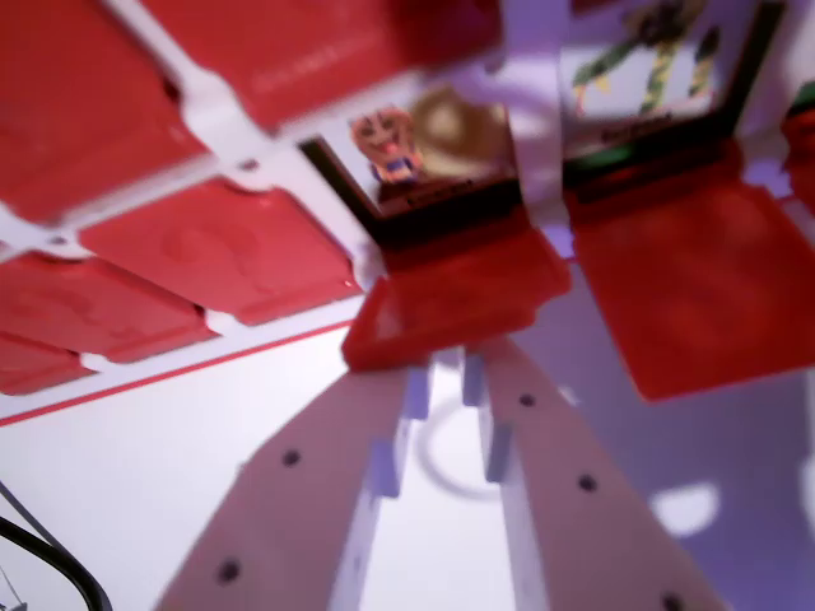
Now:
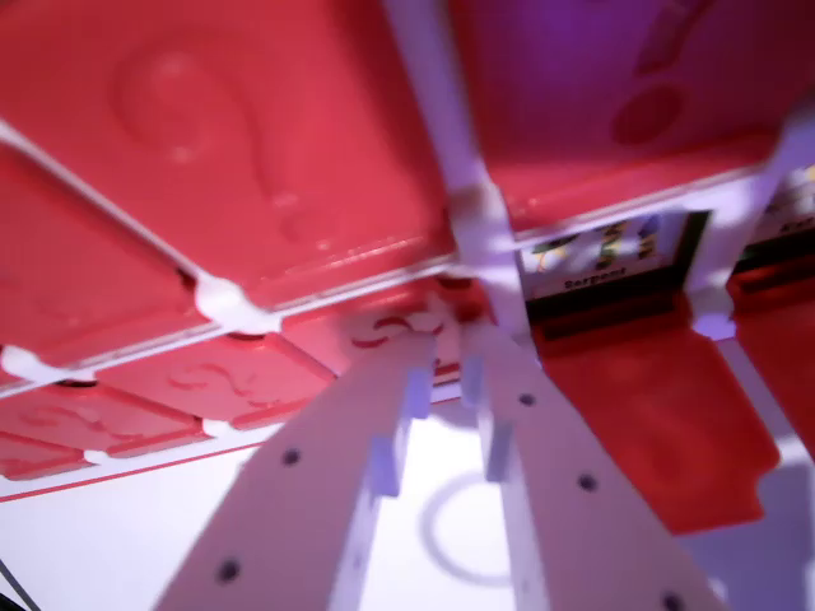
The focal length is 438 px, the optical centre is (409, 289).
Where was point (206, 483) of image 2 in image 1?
[215, 395]
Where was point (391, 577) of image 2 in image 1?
hidden
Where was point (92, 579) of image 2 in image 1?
[103, 501]
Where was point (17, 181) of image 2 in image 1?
out of view
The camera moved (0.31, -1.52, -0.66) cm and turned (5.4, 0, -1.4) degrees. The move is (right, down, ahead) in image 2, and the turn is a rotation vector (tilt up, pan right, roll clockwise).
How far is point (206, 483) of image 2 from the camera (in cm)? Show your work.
Match in image 1: (215, 395)
Lens distortion: small
Without the rotation = (215, 395) rotated by (-5.4, 0, 1.4) degrees = (207, 435)
Parallax in y = 435 − 483 = -48 px
Pixels from centre = 435 − 289 = 146 px
Depth = (focal length × move down − pixels from centre × move ahead) / parallax = (438 × (-1.52) − 146 × (-0.66)) / (-48) = (-665.76 − (-96.36)) / (-48) = -569.4 / (-48) = 11.9 cm
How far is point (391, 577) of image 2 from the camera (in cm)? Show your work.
Match in image 1: hidden, so can't triangulate
Depth by eye ≈ 12.1 cm
